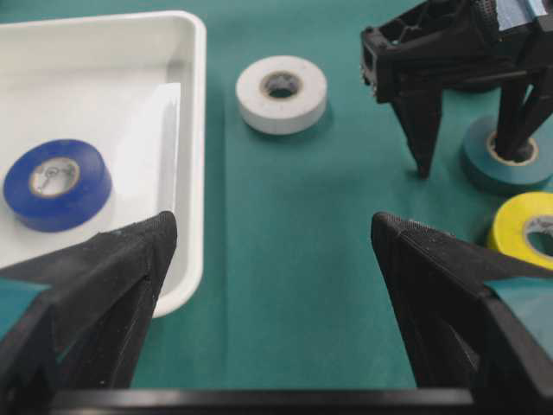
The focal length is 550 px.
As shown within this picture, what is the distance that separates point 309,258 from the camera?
1.279ft

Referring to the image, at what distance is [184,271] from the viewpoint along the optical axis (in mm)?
350

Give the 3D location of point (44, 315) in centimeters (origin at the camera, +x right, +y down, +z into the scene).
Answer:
(-3.7, 1.9, 9.2)

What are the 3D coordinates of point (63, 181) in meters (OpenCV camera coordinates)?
(-0.156, -0.017, 0.419)

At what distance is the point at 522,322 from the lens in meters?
0.089

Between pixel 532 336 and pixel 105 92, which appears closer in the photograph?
pixel 532 336

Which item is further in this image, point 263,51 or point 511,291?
point 263,51

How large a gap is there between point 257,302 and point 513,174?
21.0 cm

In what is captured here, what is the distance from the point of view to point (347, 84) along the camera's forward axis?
0.489 m

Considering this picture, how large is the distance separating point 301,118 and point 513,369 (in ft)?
1.226

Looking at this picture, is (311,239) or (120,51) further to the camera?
(120,51)

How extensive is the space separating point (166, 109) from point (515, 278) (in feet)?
1.349

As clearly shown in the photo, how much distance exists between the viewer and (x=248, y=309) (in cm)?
36.9

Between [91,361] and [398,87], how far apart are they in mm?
273

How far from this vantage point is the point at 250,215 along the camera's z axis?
41.3 centimetres

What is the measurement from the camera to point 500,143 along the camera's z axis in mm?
402

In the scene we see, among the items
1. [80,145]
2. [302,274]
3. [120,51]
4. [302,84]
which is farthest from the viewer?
[120,51]

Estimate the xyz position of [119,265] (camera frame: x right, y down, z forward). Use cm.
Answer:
(-3.3, 1.4, 12.2)

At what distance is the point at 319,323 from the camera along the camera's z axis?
0.361m

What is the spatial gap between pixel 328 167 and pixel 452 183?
0.313 ft

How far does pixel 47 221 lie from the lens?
1.296 ft

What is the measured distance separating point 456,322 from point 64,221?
1.142 ft

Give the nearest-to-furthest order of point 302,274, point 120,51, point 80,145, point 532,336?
1. point 532,336
2. point 302,274
3. point 80,145
4. point 120,51
